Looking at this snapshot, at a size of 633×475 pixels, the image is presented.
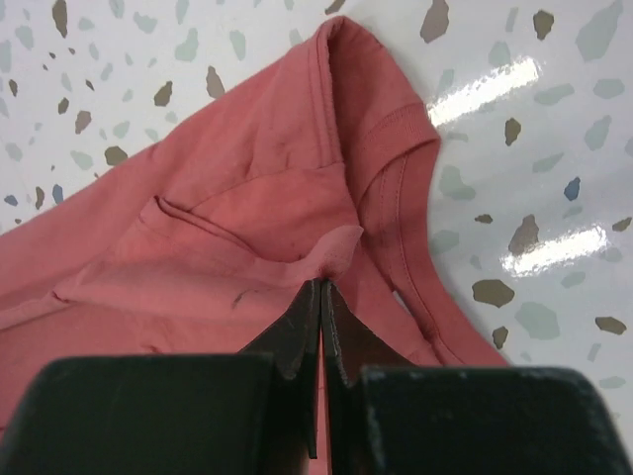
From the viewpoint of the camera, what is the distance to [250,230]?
0.842 feet

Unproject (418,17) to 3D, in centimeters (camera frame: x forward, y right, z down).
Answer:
(19.6, 4.8, -11.5)

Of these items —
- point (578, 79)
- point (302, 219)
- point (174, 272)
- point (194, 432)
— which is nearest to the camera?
point (194, 432)

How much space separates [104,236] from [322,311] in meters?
0.250

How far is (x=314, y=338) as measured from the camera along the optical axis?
91 millimetres

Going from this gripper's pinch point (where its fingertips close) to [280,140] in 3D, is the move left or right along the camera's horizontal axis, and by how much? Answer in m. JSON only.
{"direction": "left", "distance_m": 0.023}

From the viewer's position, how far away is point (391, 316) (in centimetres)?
23.1

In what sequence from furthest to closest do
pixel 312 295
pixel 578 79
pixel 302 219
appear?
1. pixel 302 219
2. pixel 578 79
3. pixel 312 295

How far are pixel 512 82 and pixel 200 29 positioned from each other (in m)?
0.183

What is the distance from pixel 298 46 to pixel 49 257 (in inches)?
10.31

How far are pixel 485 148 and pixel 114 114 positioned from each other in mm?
244

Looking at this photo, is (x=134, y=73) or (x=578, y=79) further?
(x=134, y=73)

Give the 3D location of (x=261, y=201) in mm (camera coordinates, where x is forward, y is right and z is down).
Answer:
(247, -40, -27)

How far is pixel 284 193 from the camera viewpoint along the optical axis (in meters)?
0.238

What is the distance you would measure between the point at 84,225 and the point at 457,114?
0.277 meters

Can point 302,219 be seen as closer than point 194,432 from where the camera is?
No

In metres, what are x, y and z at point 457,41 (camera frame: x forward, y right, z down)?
(0.193, 0.066, -0.101)

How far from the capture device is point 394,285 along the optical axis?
23.0 cm

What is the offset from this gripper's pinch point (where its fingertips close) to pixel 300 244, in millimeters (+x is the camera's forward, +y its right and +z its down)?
(98, -14, -17)

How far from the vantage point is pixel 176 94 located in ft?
0.823

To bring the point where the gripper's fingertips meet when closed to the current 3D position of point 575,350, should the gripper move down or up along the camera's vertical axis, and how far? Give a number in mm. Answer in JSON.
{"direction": "down", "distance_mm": 39}

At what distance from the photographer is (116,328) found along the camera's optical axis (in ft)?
0.976

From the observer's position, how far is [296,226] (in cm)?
24.4

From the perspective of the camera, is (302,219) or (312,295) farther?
(302,219)

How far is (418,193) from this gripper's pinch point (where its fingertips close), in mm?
94

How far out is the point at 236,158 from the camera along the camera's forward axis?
0.244 metres

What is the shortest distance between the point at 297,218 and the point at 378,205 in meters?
0.053
